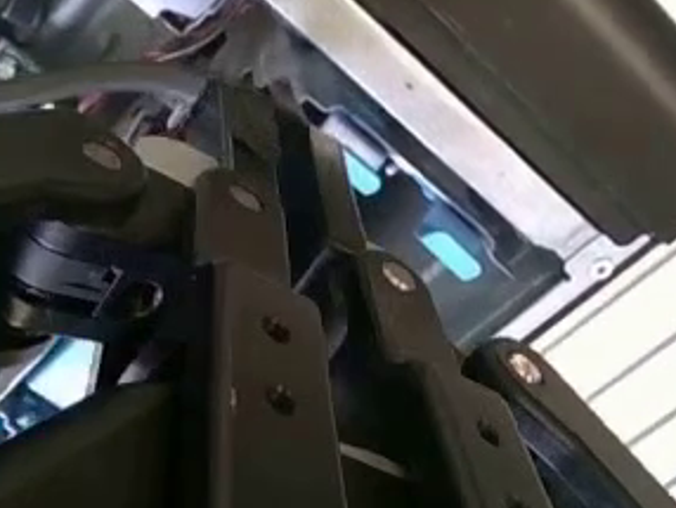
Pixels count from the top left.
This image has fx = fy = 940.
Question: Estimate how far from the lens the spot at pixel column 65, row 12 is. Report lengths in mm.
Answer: Estimated at 315 mm.

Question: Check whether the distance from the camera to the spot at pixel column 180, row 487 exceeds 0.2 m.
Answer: No

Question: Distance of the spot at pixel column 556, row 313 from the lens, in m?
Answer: About 0.210 m.

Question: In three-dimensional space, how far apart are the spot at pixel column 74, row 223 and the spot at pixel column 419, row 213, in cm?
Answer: That's roughly 11.9 cm.

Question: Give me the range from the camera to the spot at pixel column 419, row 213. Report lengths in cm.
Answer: The camera is 20.8 cm from the spot at pixel column 419, row 213.

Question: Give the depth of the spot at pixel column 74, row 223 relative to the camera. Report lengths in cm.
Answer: It's about 9.8 cm away.

